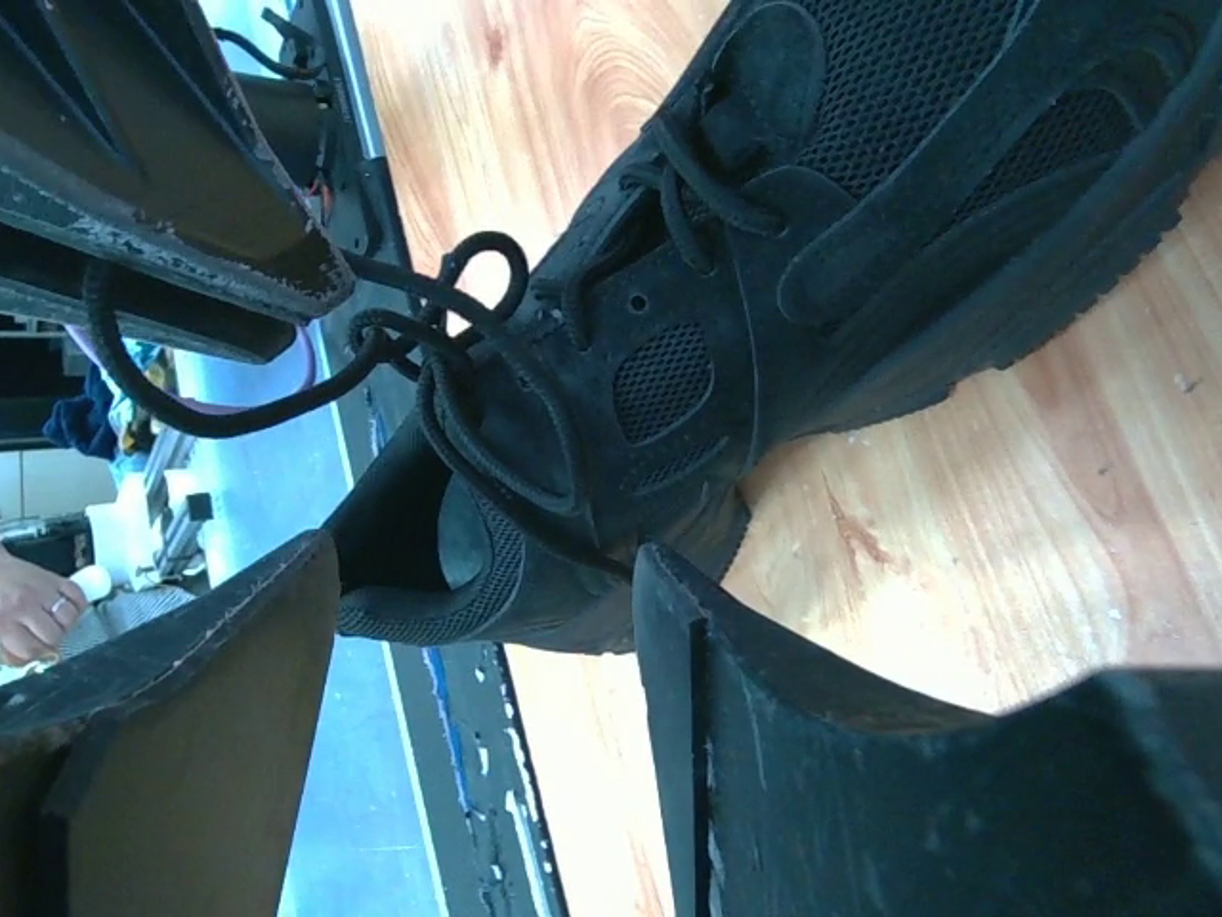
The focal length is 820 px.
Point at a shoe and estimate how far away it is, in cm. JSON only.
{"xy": [907, 167], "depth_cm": 13.9}
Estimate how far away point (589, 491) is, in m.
0.191
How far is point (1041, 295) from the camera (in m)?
0.162
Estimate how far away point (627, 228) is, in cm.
17.9
